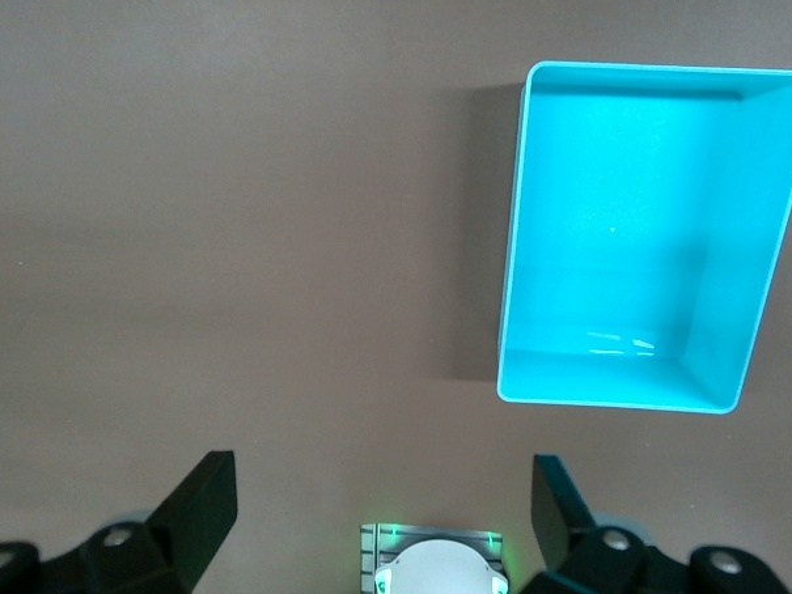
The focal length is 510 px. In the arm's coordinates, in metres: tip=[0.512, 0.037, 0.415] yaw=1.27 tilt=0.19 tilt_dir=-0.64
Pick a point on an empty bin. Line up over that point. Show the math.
Empty bin: at (512, 241)
Spot straight below the gripper: (432, 226)
Offset right in the image ≈ 0.077 m
Offset up in the image ≈ 0.004 m
Image right, in the arm's axes = (cos(yaw), sin(yaw)) = (cos(1.27), sin(1.27)) = (0.296, 0.955)
Image up, in the arm's axes = (-sin(yaw), cos(yaw)) = (-0.955, 0.296)
Move = offset right × image right + offset up × image up = 0.077 × (0.296, 0.955) + 0.004 × (-0.955, 0.296) = (0.019, 0.075) m
Target = tip + move = (0.512, 0.037) + (0.019, 0.075) = (0.531, 0.112) m
Length of the move = √(0.019² + 0.075²) = 0.077 m
Lined up already (within 0.02 m)? 0.077 ≥ 0.02, so no
